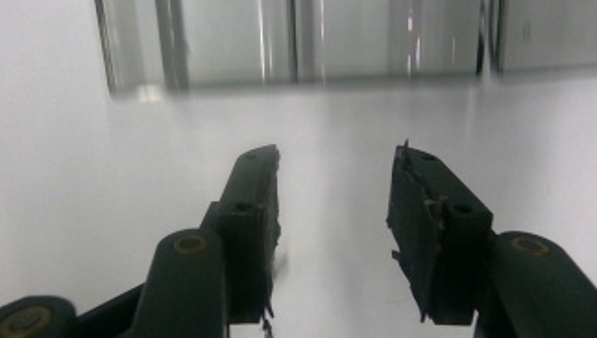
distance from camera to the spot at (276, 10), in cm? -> 16.7 centimeters.
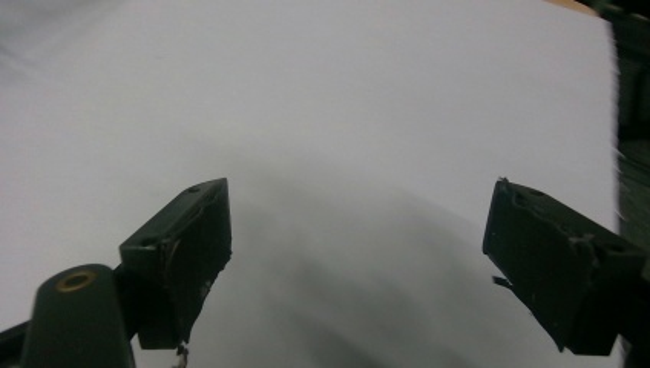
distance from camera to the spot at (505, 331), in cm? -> 12.1 centimeters.
